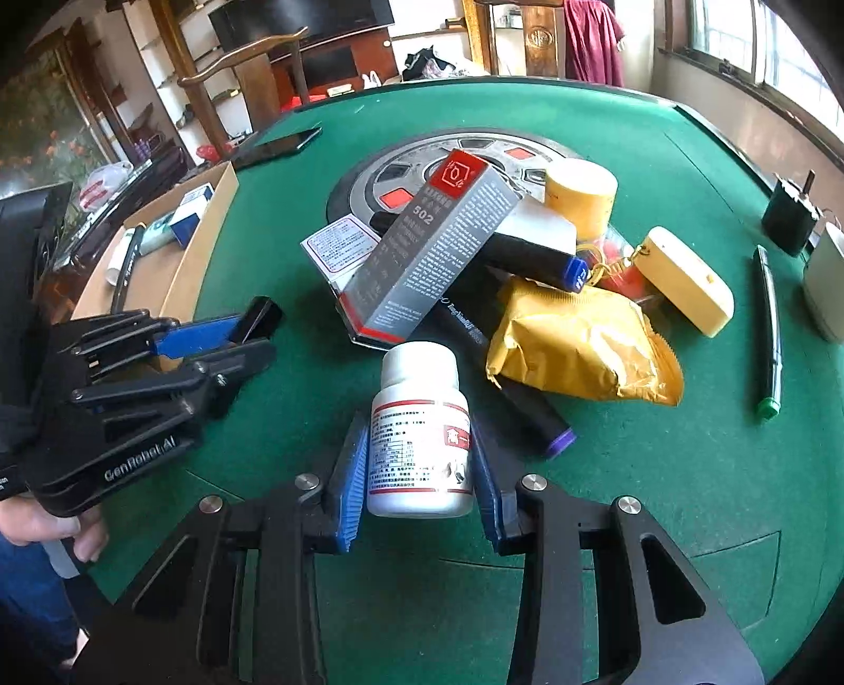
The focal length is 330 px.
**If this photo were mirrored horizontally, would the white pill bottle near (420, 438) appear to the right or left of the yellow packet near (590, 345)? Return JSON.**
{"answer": "right"}

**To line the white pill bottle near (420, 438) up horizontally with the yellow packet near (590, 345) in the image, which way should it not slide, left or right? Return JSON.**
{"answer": "left"}

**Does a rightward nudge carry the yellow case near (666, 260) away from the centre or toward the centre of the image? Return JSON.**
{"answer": "away from the centre"}

